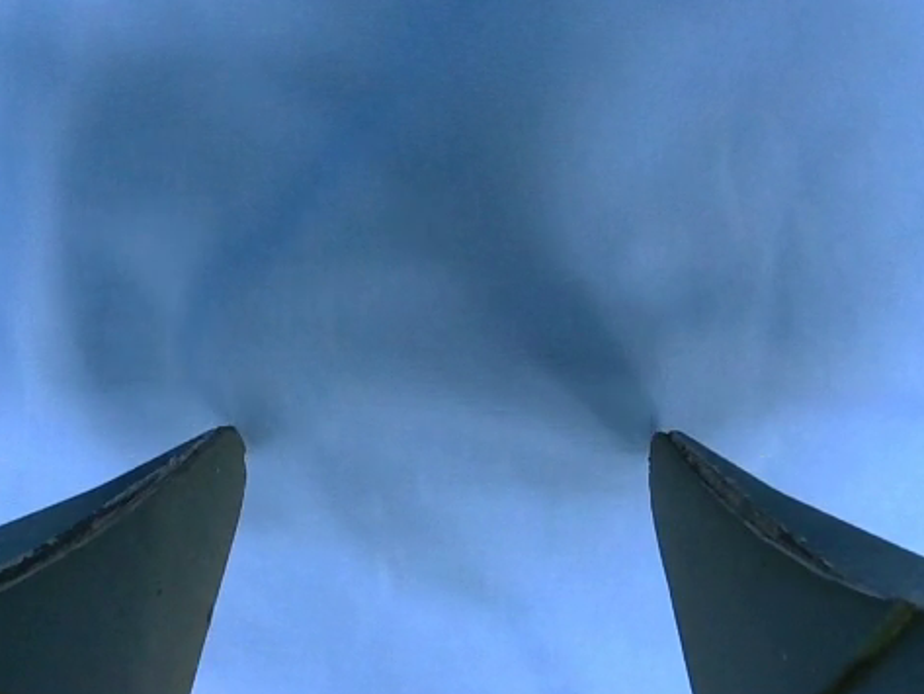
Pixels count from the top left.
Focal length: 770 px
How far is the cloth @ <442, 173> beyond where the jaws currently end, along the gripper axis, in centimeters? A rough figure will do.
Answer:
2 centimeters
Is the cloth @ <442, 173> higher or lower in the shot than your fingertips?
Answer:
higher
